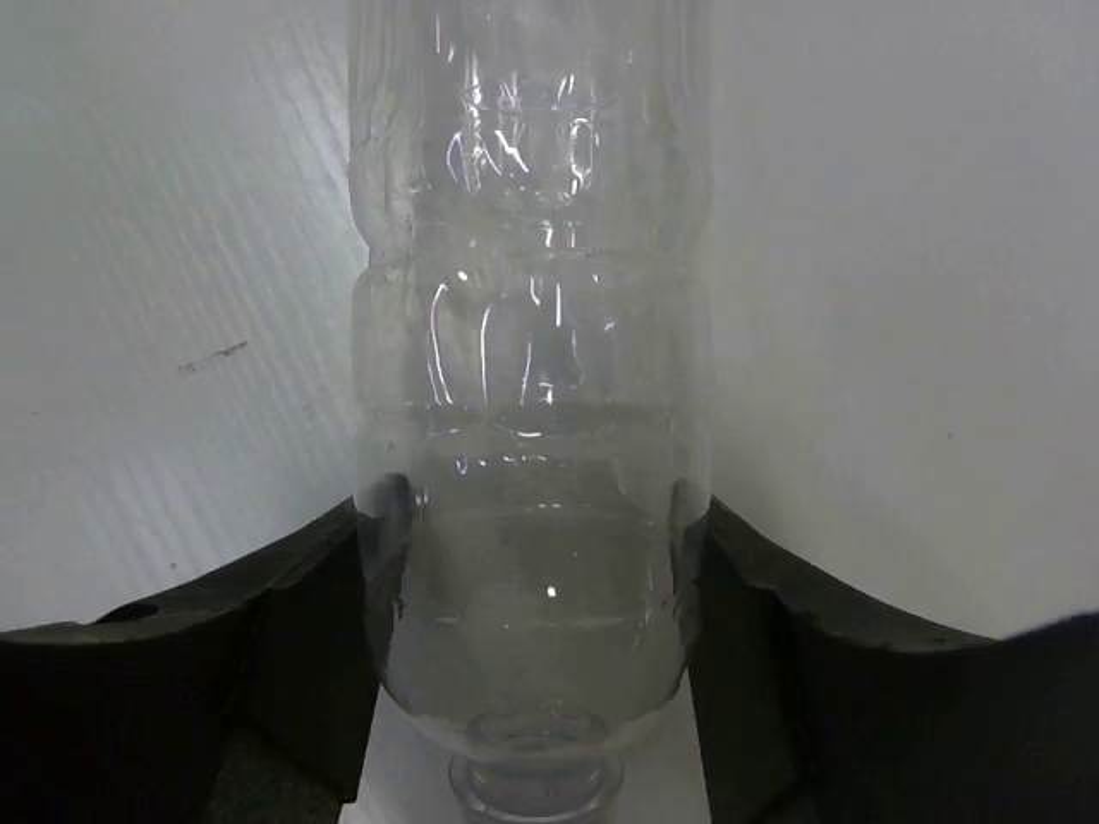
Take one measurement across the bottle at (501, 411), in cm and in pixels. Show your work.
True size: about 7.7 cm
Opposite edges: (360, 413), (702, 409)
Size in the image = sqrt((702 - 360)^2 + (413 - 409)^2) = 342 px
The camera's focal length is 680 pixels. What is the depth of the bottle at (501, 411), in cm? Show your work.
Distance from the camera = focal length * true size / size in the image = 680 * 7.7 / 342 = 15.3 cm
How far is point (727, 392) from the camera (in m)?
0.156
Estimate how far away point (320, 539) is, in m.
0.104
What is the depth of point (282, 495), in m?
0.149
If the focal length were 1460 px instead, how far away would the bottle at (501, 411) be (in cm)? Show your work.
Distance from the camera = focal length * true size / size in the image = 1460 * 7.7 / 342 = 32.9 cm
